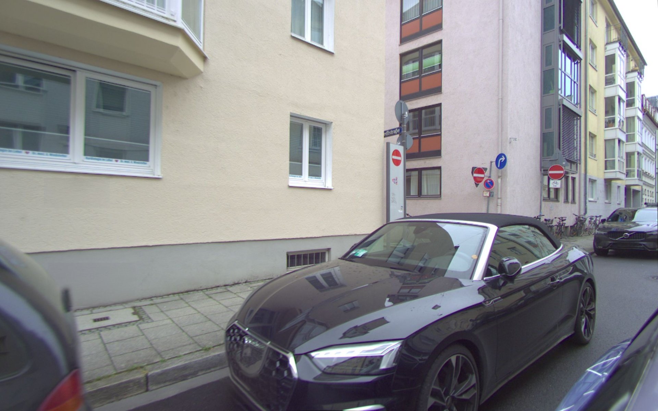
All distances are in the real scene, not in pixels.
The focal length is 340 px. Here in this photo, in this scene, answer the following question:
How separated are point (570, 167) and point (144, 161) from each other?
17037 mm

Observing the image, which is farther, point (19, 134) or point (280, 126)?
point (280, 126)

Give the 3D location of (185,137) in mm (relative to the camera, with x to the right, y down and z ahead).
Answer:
(-2132, -951, 5208)

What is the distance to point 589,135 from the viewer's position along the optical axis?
19.5m

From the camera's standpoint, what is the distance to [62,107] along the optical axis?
447cm

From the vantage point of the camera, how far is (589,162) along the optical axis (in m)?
19.4

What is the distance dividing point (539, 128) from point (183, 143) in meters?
15.0

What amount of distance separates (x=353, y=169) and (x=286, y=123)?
1.94 meters

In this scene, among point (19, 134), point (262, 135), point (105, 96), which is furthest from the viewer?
point (262, 135)

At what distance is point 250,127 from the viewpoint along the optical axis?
233 inches

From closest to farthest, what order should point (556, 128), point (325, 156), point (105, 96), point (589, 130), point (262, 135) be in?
1. point (105, 96)
2. point (262, 135)
3. point (325, 156)
4. point (556, 128)
5. point (589, 130)

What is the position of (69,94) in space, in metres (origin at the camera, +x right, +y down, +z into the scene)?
(-3.38, -1.37, 4.51)

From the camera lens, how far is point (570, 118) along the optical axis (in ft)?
49.1

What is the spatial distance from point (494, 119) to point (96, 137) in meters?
12.9

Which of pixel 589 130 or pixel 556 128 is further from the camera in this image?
pixel 589 130

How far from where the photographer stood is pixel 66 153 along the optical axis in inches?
175

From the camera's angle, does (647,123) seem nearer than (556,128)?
No

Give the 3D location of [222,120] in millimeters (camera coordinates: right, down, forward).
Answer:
(-1677, -1284, 5591)

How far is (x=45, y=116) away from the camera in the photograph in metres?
4.34

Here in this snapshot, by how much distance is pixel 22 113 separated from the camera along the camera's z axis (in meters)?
4.22

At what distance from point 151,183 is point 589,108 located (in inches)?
910

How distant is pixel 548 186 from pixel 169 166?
55.8 ft

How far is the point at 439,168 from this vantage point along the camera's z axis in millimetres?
15055
